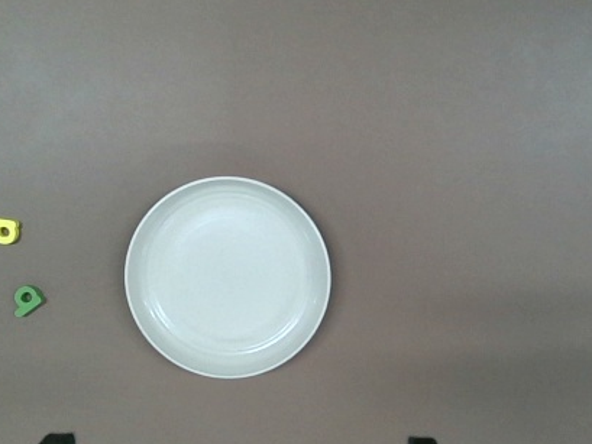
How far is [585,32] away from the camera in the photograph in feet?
1.788

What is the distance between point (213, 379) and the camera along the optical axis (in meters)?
0.572

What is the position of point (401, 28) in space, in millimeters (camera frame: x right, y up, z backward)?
(101, 185, -544)

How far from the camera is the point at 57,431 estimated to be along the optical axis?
22.71 inches

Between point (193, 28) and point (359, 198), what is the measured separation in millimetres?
230

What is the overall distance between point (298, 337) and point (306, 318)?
0.020 metres

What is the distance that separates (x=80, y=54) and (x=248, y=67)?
0.164 metres

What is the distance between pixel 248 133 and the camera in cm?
55.2

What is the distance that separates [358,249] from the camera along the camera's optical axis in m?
0.561

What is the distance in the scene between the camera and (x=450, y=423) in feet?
1.890

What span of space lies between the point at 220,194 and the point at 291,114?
0.340 feet

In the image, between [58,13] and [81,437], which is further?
[81,437]

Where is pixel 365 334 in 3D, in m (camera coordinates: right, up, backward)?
(0.070, -0.115, -0.568)

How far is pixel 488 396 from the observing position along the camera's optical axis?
0.574m

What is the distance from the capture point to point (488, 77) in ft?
1.798

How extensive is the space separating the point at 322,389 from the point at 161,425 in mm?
173

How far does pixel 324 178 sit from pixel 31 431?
409 millimetres

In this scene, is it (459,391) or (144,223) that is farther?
(459,391)

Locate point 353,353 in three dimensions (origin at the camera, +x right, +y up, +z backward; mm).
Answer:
(59, -135, -570)

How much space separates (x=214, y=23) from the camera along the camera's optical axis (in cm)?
54.3

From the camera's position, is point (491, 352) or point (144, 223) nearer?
point (144, 223)
